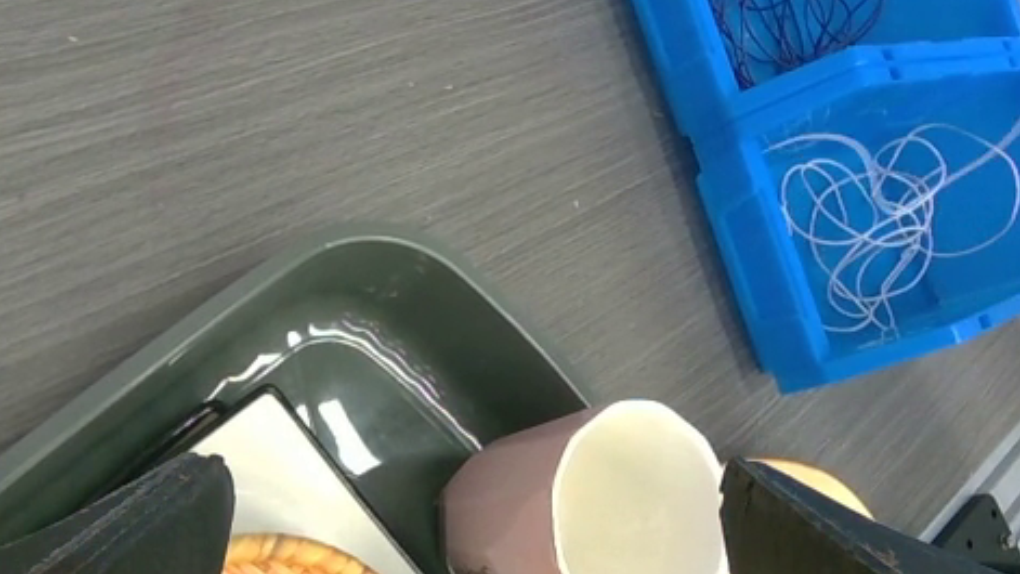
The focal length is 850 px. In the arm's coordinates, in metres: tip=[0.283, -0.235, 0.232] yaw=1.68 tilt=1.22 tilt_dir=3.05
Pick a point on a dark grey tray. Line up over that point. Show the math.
Dark grey tray: pixel (377, 338)
Where the gripper would land: (256, 539)
Offset right in the picture ≈ 0.063 m
Offset up in the picture ≈ 0.095 m
Picture right, in the arm's axes = (cos(yaw), sin(yaw)) = (cos(1.68), sin(1.68)) = (-0.109, 0.994)
Picture up, in the arm's axes = (-sin(yaw), cos(yaw)) = (-0.994, -0.109)
Move = offset right · picture right + offset up · picture up = 0.063 · (-0.109, 0.994) + 0.095 · (-0.994, -0.109) = (-0.101, 0.052) m
Goal = tip + move = (0.283, -0.235) + (-0.101, 0.052) = (0.182, -0.183) m
Distance to move = √((-0.101)² + 0.052²) = 0.114 m
Lined up to begin with (within 0.02 m)? 0.114 ≥ 0.02, so no
